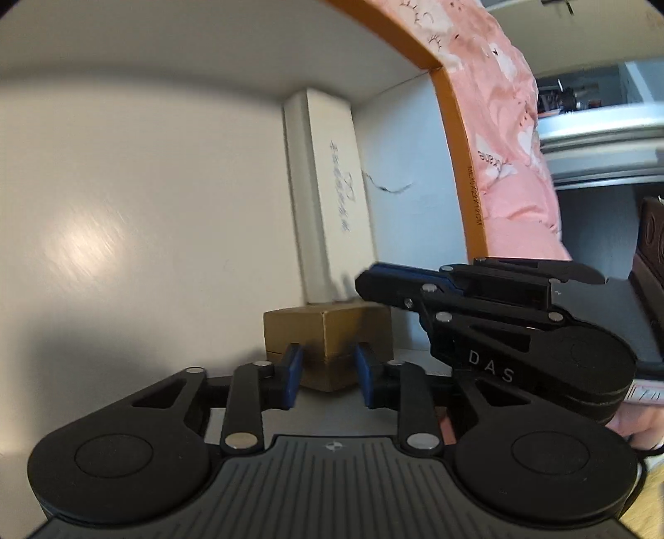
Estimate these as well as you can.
- What's the distance to the spot at pixel [542, 103] from the camera position?
- ~3.01 m
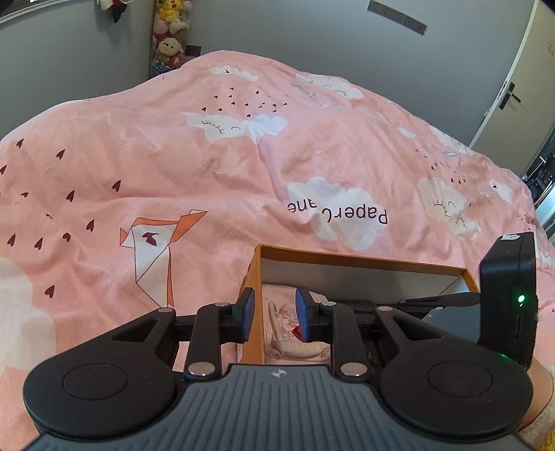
- What's the distance to the spot at pixel [215, 194] from the camera position?
- ~0.37 m
